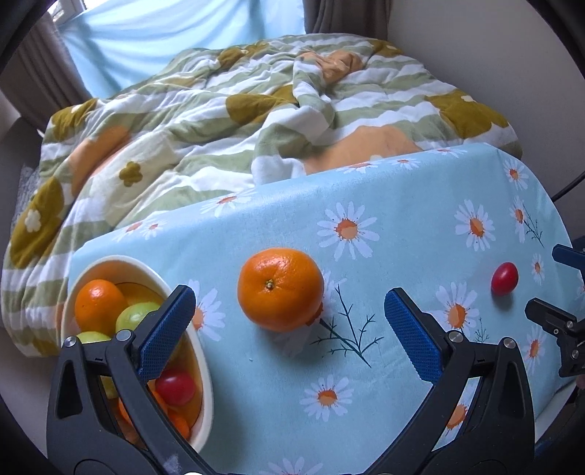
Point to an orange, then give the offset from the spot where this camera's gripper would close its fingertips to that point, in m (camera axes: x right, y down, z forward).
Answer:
(280,288), offset (-0.006, 0.003, -0.002)

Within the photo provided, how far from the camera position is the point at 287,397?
0.439 ft

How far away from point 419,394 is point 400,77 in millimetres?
825

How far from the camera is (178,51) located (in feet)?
2.776

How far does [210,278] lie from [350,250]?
0.121 m

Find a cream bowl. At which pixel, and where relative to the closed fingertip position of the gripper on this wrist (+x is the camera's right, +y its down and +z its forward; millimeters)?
(205, 369), offset (-56, 61, -14)

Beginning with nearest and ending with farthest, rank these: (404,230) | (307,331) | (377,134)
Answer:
(307,331) < (404,230) < (377,134)

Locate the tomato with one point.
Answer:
[504, 278]

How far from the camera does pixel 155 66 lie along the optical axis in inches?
33.76

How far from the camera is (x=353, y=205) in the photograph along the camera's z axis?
0.199 m

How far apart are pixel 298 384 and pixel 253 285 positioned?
0.089m

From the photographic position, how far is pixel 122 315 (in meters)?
0.119

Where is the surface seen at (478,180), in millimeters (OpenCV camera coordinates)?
(229, -52, 201)

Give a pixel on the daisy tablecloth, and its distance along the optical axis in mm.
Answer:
(402, 227), 186 mm

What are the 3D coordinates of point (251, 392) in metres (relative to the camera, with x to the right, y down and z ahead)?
(-0.031, 0.132, 0.137)

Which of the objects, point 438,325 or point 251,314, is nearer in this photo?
point 438,325

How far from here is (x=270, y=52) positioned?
0.685 m

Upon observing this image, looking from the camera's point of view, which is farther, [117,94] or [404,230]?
[117,94]

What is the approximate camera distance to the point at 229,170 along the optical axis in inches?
17.55

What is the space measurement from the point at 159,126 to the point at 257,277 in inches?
25.64

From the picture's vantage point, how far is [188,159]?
1.573ft
